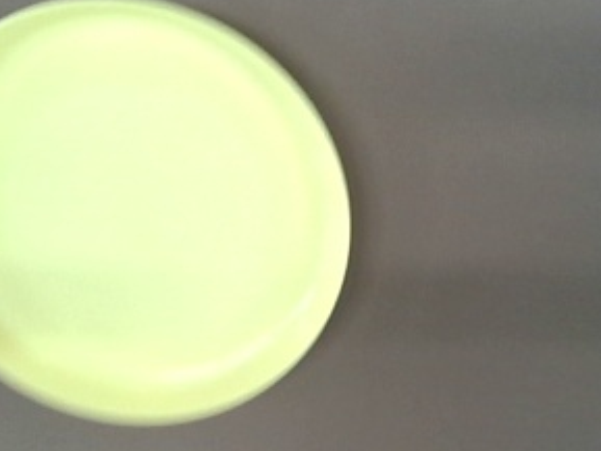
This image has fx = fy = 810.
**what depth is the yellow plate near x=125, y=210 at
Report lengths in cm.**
35.0 cm.

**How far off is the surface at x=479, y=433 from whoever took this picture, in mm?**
386 mm.

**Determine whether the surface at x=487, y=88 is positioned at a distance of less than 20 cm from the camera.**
No.

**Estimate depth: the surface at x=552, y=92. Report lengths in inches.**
13.0 in.

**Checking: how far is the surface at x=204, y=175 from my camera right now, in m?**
0.343 m.

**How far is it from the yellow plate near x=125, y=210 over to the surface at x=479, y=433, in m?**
0.199 m.

